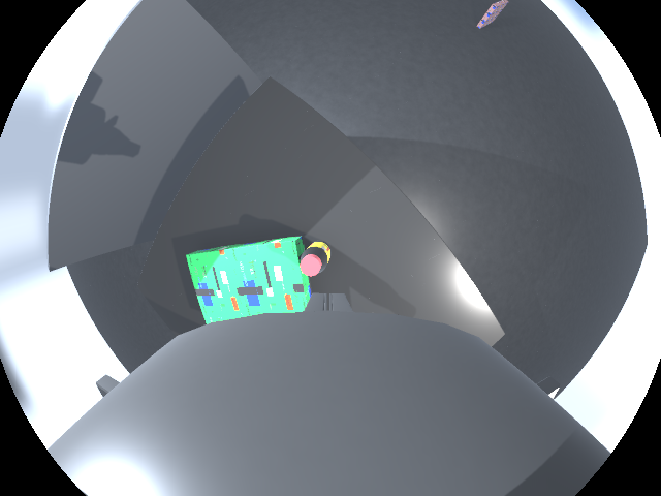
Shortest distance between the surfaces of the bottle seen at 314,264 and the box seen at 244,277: 7 millimetres
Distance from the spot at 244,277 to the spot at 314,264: 156 millimetres
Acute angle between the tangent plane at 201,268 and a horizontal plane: 0°
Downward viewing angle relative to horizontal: 77°
